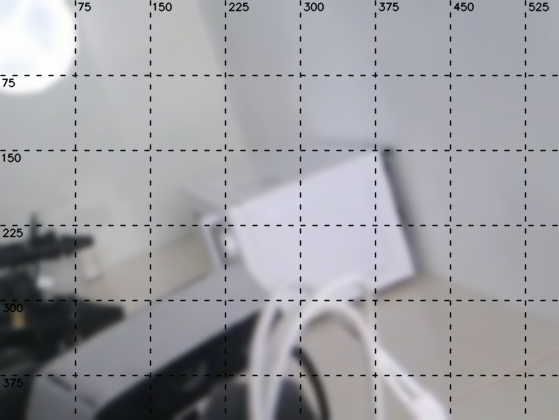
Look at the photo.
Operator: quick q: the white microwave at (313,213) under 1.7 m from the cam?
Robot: Yes.
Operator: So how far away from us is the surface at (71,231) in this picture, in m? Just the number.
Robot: 2.14
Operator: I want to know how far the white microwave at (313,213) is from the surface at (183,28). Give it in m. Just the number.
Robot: 1.08
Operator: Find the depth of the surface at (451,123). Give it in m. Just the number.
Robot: 1.10
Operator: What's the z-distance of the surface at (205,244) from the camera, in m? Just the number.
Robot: 1.40
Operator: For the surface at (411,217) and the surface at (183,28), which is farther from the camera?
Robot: surface at (183,28)
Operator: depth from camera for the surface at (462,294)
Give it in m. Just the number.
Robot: 1.21
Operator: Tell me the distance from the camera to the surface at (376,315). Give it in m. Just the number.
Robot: 1.23
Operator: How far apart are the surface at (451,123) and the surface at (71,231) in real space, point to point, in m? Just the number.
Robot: 1.38
